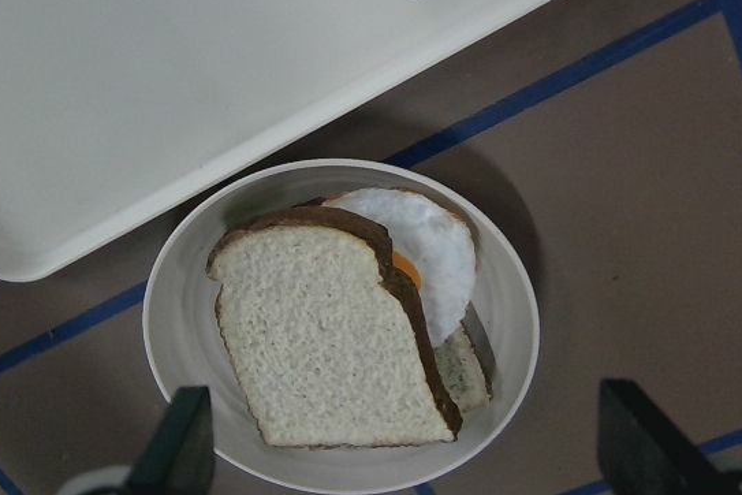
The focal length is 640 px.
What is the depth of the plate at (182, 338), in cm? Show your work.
True size ≈ 19.7 cm
Edges: (144, 327), (537, 327)
Size in the image = 537 - 144 = 393 px
Depth = focal length × true size / size in the image = 640 × 19.7 / 393 = 32.1 cm
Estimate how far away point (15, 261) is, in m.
0.337
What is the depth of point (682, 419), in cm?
35.7
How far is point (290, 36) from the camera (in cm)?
29.1
